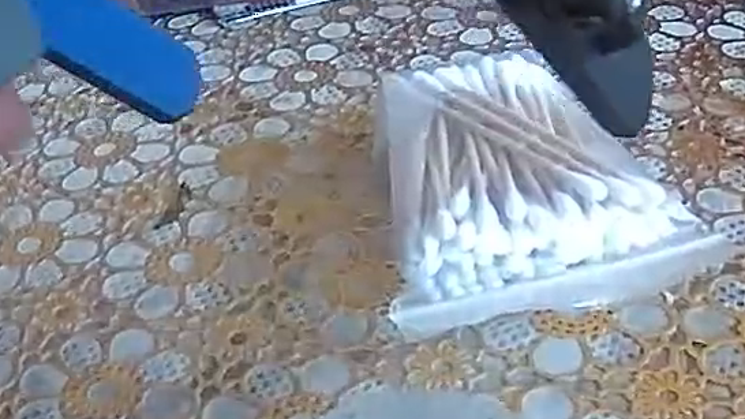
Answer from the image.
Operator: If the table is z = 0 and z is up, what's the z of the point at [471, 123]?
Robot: 2.0 centimeters
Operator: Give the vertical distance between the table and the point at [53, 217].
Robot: 0.0 centimeters
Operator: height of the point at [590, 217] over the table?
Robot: 1.6 centimeters
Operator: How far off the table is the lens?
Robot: 16.2 centimeters
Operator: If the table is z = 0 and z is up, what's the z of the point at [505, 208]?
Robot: 1.8 centimeters
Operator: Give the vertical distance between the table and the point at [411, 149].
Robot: 2.0 centimeters
